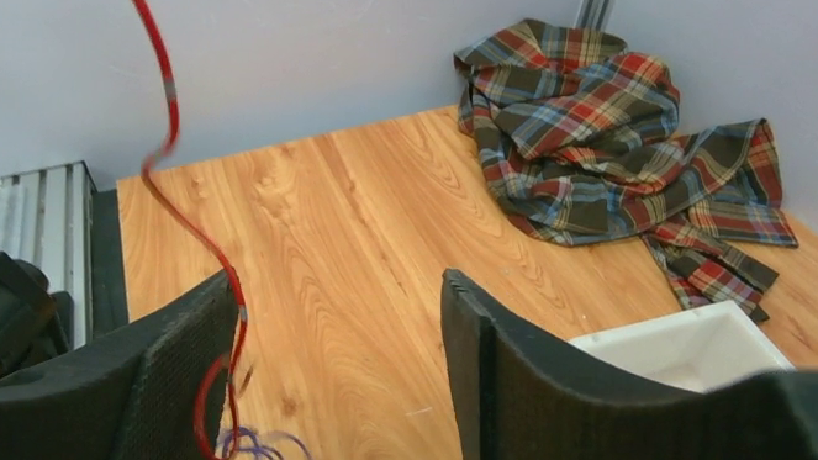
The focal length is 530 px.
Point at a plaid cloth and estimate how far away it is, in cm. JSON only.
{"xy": [595, 178], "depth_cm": 58.8}
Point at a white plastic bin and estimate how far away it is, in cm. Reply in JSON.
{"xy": [700, 348], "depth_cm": 43.3}
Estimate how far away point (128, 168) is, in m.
0.684
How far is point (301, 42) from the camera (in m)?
0.654
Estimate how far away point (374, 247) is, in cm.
55.4
